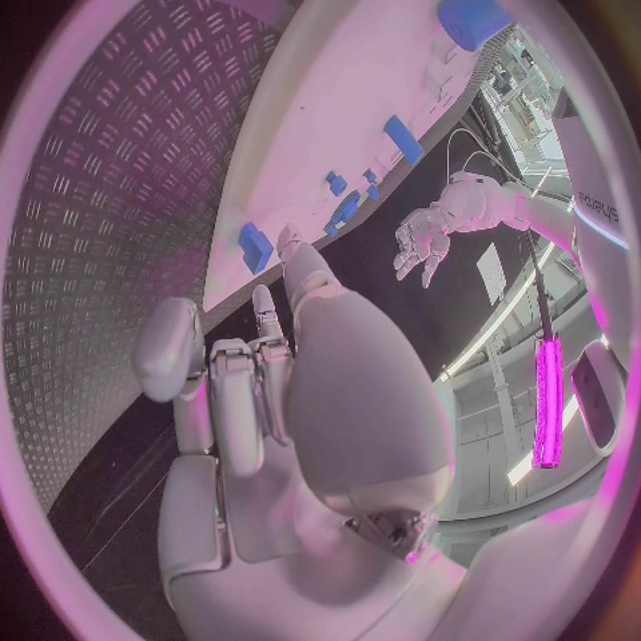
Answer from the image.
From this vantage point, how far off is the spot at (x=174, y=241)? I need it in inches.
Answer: Around 3 in.
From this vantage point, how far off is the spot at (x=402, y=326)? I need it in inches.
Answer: Around 42 in.
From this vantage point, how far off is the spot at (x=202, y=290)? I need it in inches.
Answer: Around 6 in.
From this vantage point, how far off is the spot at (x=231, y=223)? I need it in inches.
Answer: Around 4 in.
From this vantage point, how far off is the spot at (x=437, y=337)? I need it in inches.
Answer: Around 41 in.
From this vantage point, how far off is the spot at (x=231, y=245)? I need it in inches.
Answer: Around 5 in.
